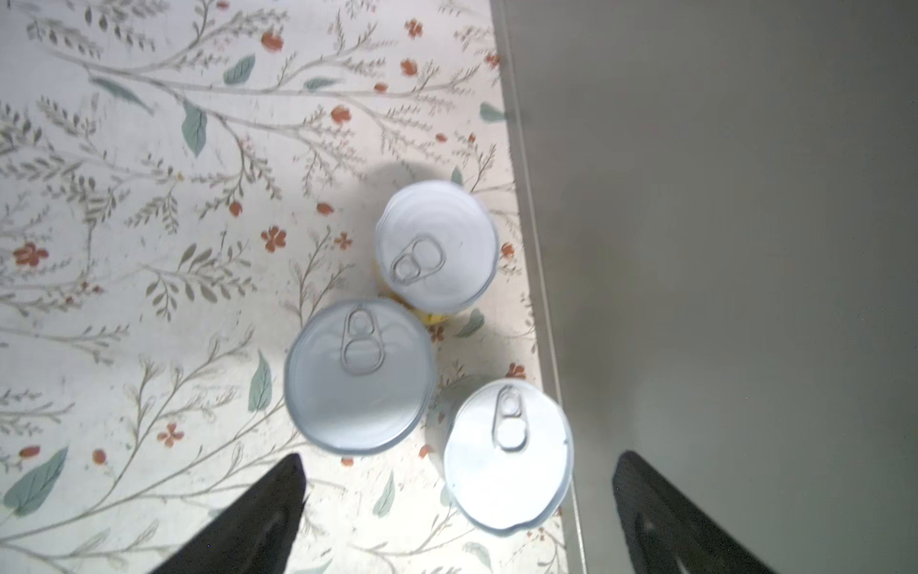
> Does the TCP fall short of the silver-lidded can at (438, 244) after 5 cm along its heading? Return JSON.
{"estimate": true}
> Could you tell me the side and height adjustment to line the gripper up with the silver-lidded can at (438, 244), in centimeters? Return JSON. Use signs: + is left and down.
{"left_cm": 1.0, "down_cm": -2.4}
